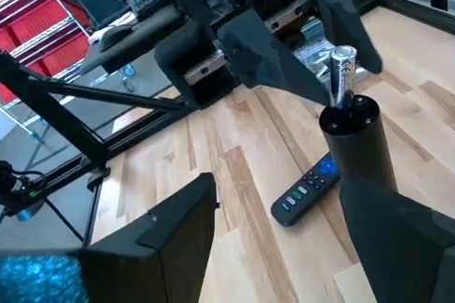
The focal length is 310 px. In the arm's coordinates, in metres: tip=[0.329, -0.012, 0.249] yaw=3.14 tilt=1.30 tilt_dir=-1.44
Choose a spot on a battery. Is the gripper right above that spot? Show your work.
Battery: at (341, 67)
Where the gripper would land: below the picture
Offset right in the picture ≈ 0.037 m
Offset up in the picture ≈ 0.067 m
Picture right, in the arm's axes = (cos(yaw), sin(yaw)) = (cos(3.14), sin(3.14)) = (-1.000, 0.002)
Picture up, in the arm's axes = (-sin(yaw), cos(yaw)) = (-0.002, -1.000)
Move = offset right · picture right + offset up · picture up = 0.037 · (-1.000, 0.002) + 0.067 · (-0.002, -1.000) = (-0.037, -0.067) m
Target = tip + move = (0.329, -0.012) + (-0.037, -0.067) = (0.292, -0.079) m
Length of the move = √((-0.037)² + (-0.067)²) = 0.077 m
Lined up (within 0.02 m)? 0.077 ≥ 0.02, so no
